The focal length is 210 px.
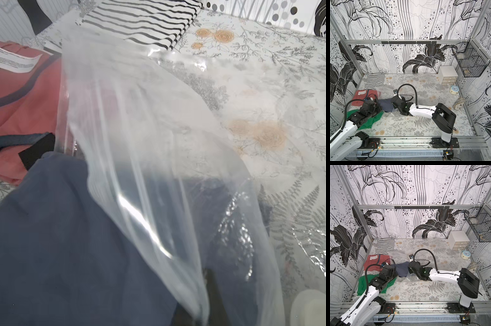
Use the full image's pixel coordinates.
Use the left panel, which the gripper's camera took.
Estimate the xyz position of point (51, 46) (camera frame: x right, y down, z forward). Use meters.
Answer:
(-0.180, -0.182, 0.390)

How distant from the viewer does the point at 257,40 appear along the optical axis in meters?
0.368

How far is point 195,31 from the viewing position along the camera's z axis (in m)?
0.404

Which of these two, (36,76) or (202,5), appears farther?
(202,5)

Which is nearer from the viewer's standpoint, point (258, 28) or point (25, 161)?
point (25, 161)

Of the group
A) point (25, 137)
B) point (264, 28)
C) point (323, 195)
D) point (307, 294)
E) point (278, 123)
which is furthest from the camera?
point (264, 28)

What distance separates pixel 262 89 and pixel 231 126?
3.42 inches

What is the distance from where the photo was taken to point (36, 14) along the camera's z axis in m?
0.505

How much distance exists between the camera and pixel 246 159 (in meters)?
0.259

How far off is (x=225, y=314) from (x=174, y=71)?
34.6 centimetres

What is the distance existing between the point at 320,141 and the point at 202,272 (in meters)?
0.257

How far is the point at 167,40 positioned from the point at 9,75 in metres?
0.253

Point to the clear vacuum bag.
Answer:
(148, 153)

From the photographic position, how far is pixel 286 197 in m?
0.227

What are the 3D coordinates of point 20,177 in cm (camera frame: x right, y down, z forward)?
(-16.2, 1.6, 28.3)

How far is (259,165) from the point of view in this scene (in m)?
0.253

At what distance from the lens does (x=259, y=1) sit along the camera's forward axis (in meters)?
0.397

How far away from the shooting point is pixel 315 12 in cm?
35.3
